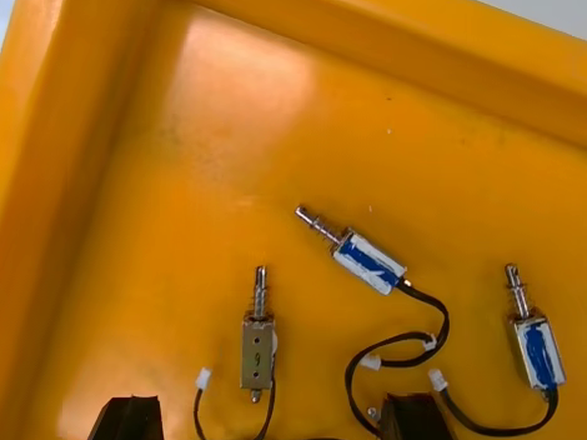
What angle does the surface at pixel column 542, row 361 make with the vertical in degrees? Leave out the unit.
84
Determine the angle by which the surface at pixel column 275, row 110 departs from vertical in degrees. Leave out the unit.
90
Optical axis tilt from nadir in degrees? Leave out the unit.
9
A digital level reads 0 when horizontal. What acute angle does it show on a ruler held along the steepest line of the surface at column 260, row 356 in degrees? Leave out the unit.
2
